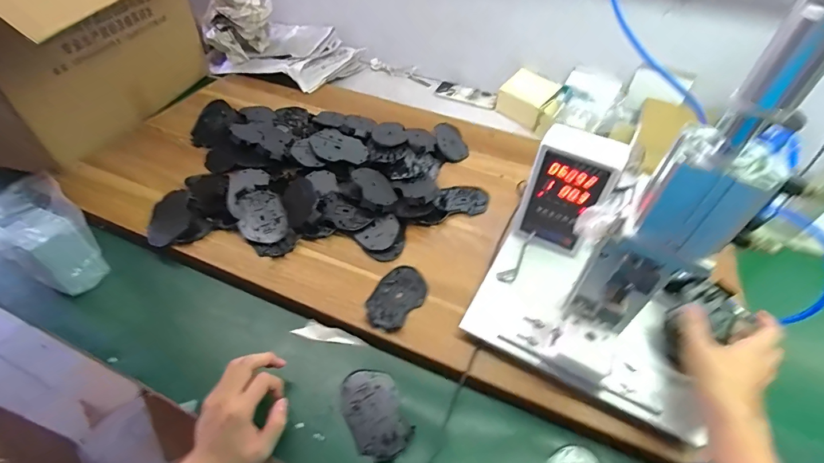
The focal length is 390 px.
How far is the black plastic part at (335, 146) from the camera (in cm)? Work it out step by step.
Opposite edges: (308, 142), (367, 149)
True size ≈ 11.6 cm
Size in the image = √((367 - 308)² + (149 - 142)²) = 59 px
Distance from the camera = focal length × true size / size in the image = 390 × 11.6 / 59 = 76.7 cm
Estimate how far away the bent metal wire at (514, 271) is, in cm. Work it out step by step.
Opposite edges: (536, 234), (497, 280)
True size ≈ 9.3 cm
Size in the image = √((536 - 497)² + (280 - 234)²) = 60 px
Distance from the camera = focal length × true size / size in the image = 390 × 9.3 / 60 = 60.5 cm
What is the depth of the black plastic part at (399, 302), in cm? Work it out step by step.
Opposite edges: (419, 272), (371, 325)
True size ≈ 10.8 cm
Size in the image = √((419 - 371)² + (325 - 272)²) = 72 px
Distance from the camera = focal length × true size / size in the image = 390 × 10.8 / 72 = 58.5 cm
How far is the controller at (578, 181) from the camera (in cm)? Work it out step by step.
Opposite edges: (598, 135), (552, 248)
True size ≈ 18.1 cm
Size in the image = √((598 - 552)² + (248 - 135)²) = 122 px
Distance from the camera = focal length × true size / size in the image = 390 × 18.1 / 122 = 57.9 cm
